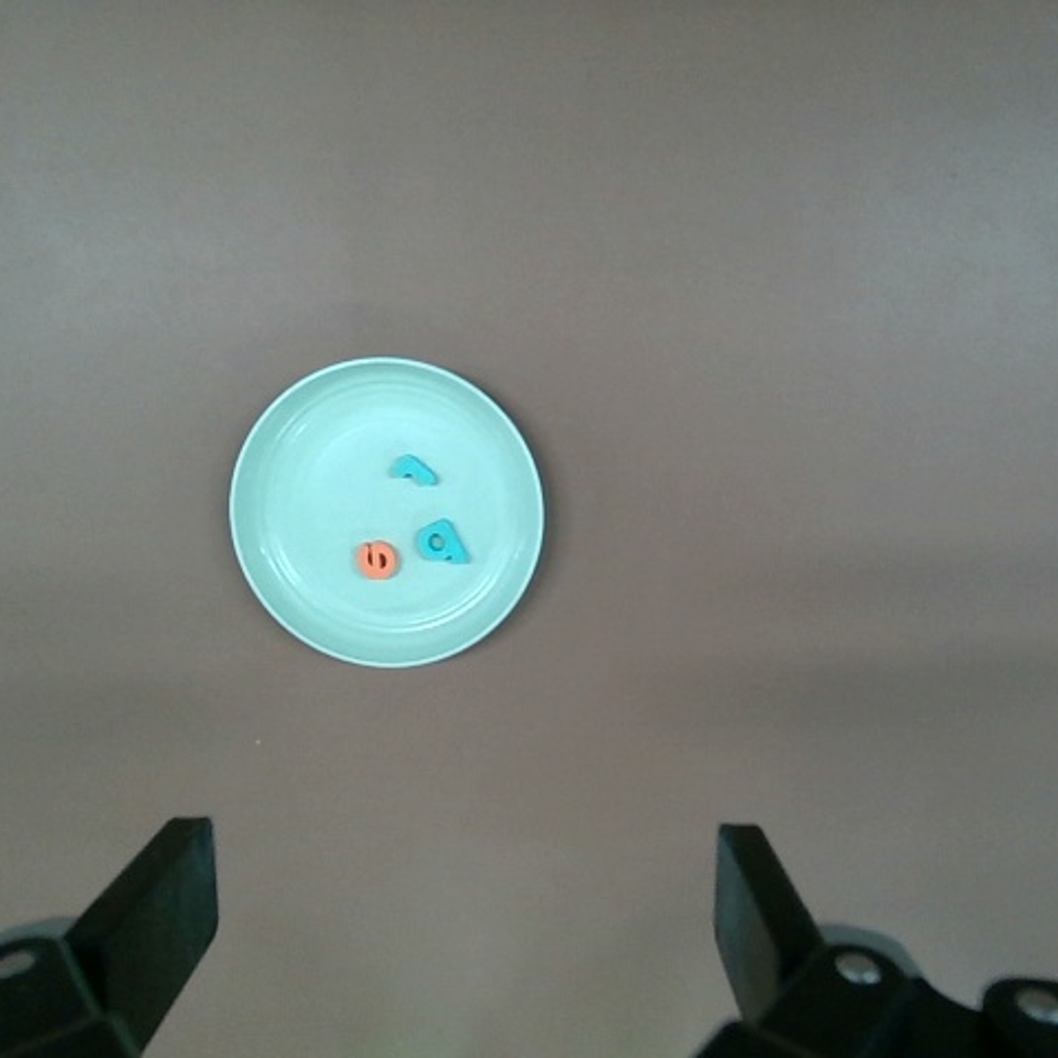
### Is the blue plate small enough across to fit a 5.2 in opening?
Nope.

